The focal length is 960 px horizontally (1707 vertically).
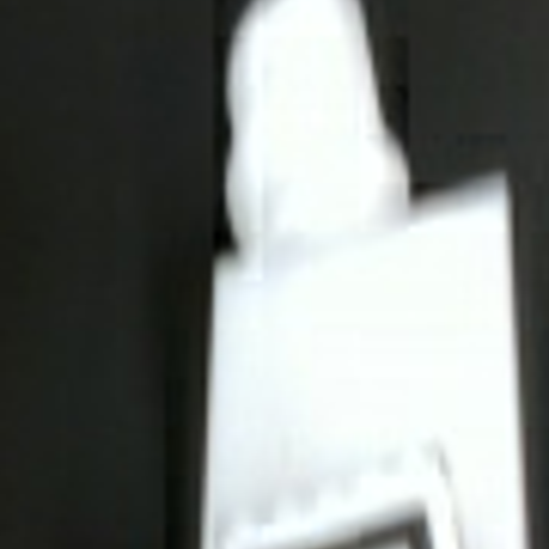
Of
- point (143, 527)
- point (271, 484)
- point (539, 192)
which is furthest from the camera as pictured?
point (539, 192)

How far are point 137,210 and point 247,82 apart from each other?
29mm

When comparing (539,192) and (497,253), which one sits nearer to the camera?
(497,253)

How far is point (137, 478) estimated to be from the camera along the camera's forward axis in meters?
0.140

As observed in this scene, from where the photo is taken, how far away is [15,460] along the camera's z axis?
14.0cm

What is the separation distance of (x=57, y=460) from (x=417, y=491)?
0.060 metres

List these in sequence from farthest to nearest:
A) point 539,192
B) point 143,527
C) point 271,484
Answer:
point 539,192 > point 143,527 > point 271,484

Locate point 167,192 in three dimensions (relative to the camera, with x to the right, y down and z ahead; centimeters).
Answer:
(-1.7, -0.7, 15.6)

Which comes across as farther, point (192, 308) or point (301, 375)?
point (192, 308)

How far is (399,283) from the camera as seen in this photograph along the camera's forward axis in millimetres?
112

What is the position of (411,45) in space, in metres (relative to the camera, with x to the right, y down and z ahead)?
(0.023, -0.022, 0.168)

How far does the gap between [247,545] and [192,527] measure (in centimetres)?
3.9

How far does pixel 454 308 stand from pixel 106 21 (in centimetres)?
7.7

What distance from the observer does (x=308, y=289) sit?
112mm

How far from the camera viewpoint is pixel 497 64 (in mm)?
168

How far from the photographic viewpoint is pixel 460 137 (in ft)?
0.535

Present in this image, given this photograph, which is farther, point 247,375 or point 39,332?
point 39,332

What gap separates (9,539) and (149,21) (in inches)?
2.25

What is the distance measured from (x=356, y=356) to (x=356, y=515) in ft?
0.037

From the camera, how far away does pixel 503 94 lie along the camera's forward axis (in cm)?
16.6

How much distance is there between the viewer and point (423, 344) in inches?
4.33

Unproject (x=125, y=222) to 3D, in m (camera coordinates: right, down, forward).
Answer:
(-0.024, -0.005, 0.154)

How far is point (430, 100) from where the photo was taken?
0.165m
